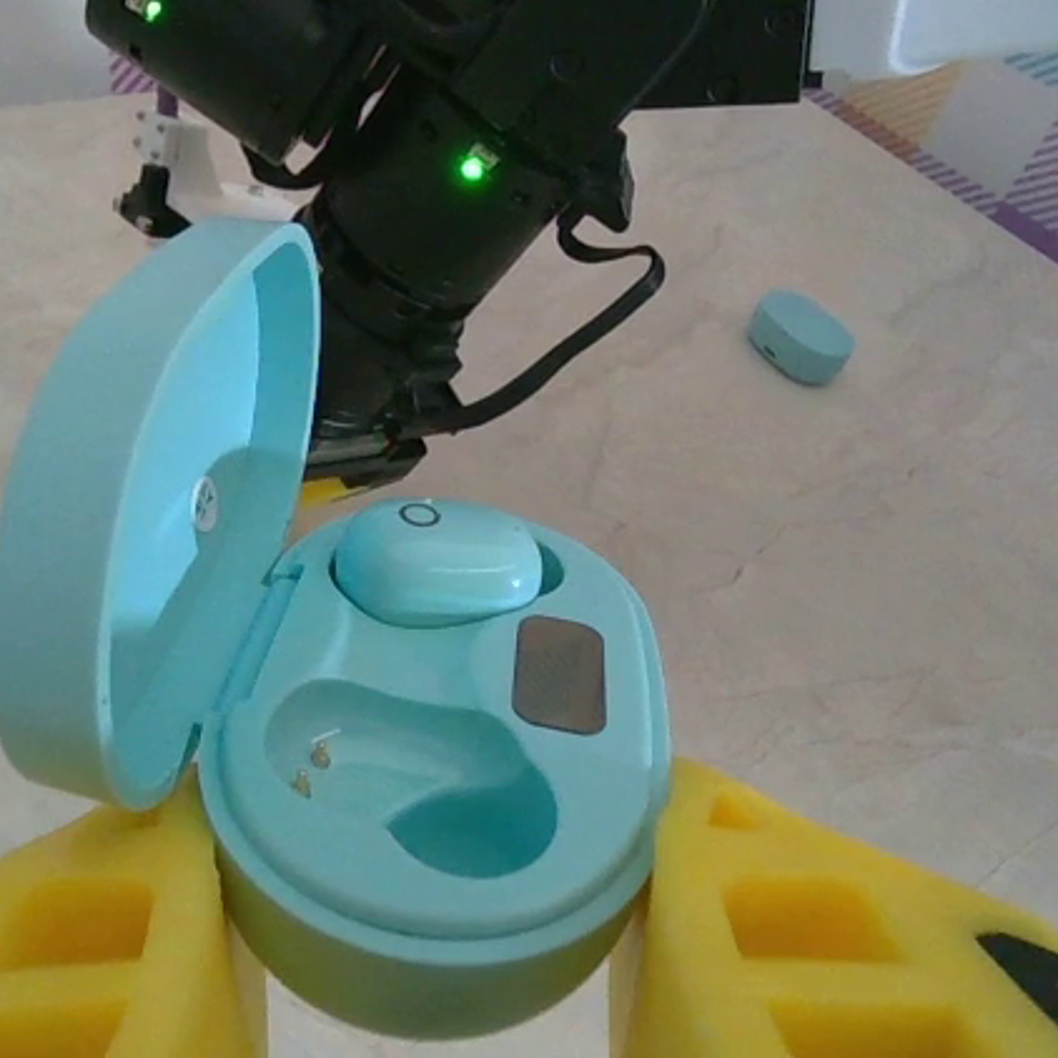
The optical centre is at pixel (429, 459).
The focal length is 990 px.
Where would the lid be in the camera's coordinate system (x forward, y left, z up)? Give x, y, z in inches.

(2.4, 0.9, -0.4)

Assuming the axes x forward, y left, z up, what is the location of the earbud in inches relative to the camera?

(3.8, 0.0, -0.4)

